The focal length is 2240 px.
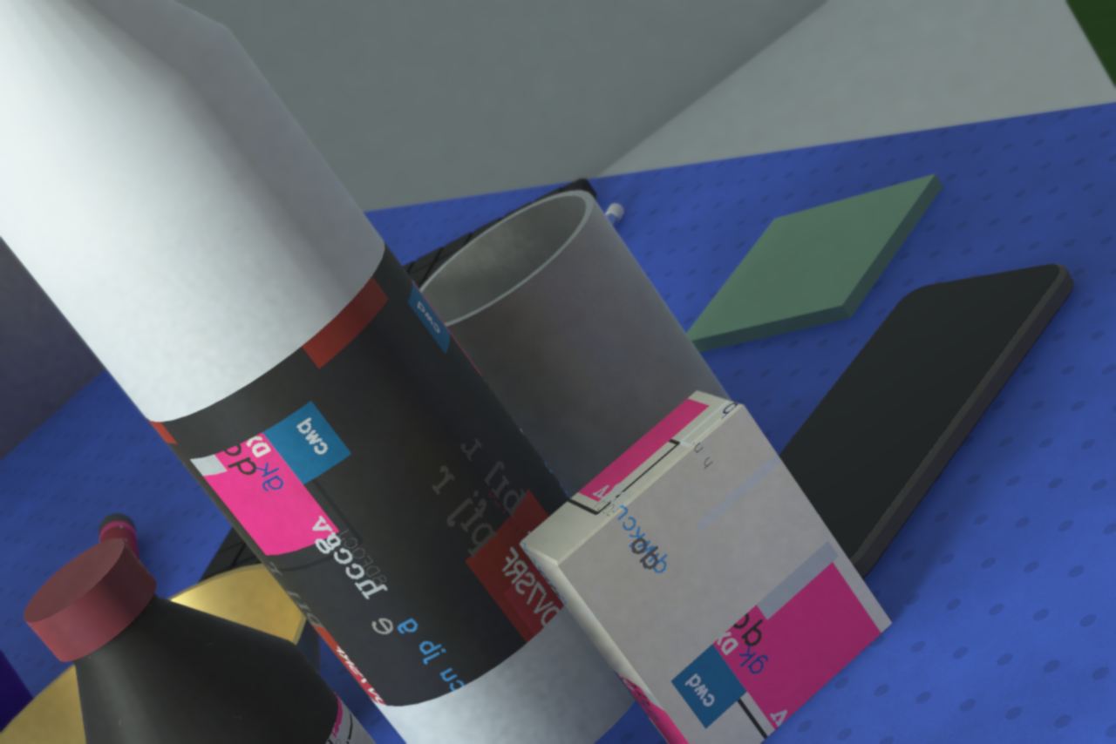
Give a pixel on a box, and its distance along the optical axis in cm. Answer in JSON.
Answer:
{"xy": [707, 578], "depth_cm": 61.3}

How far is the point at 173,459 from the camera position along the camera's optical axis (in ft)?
3.87

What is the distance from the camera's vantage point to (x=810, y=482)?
0.72 metres

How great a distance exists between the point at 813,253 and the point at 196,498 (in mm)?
371

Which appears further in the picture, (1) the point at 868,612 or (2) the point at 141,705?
(1) the point at 868,612

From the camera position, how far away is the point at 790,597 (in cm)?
62.3

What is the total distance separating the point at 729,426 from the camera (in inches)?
23.98

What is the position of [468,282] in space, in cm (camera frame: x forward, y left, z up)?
(80.0, 3.2, 3.2)

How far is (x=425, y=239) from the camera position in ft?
4.08

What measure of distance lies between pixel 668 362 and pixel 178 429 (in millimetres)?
185

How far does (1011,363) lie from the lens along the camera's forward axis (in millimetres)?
716

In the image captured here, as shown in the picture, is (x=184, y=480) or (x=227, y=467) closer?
(x=227, y=467)

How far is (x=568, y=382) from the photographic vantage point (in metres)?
0.74

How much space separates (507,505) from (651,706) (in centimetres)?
7.8

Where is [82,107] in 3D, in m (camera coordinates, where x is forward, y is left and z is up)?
(0.604, 0.128, 0.071)

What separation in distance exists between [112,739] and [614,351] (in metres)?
0.26

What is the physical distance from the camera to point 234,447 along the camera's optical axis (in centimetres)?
64.0

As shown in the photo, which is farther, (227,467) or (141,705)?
(227,467)
